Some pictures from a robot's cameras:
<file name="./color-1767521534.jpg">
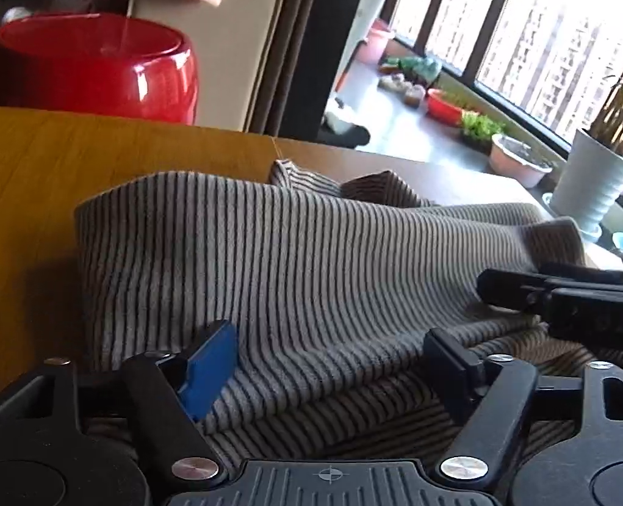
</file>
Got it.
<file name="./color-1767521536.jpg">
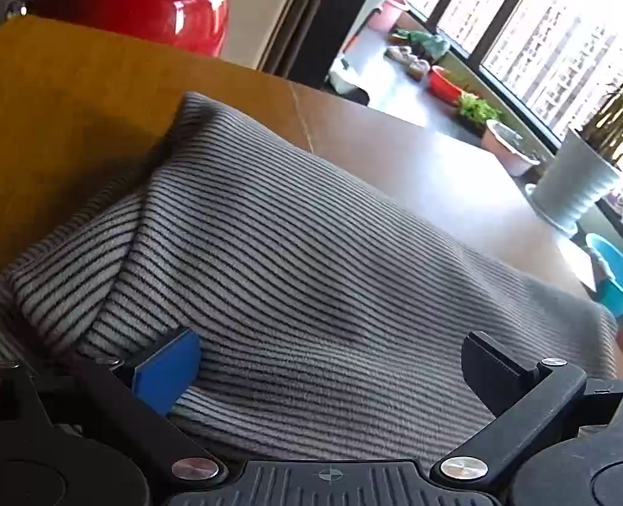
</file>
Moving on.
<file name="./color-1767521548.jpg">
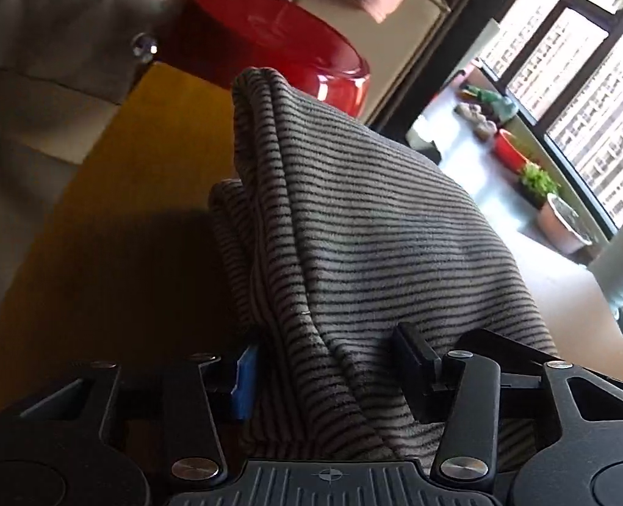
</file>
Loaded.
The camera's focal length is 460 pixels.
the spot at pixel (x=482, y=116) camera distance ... 265.7 centimetres
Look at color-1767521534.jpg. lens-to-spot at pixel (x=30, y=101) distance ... 31.4 centimetres
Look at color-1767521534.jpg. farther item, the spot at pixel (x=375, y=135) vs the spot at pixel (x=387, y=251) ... The spot at pixel (x=375, y=135)
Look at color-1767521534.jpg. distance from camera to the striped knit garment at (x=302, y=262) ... 17.6 centimetres
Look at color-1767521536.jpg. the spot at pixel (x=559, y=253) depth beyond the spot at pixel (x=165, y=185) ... 23.9 centimetres
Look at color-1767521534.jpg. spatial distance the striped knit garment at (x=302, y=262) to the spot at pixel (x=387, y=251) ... 4.1 centimetres
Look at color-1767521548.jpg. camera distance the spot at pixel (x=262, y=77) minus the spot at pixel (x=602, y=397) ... 8.6 centimetres
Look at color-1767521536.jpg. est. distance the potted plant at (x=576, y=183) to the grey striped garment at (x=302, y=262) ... 178.0 centimetres
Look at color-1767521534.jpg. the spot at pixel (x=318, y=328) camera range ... 16.5 centimetres
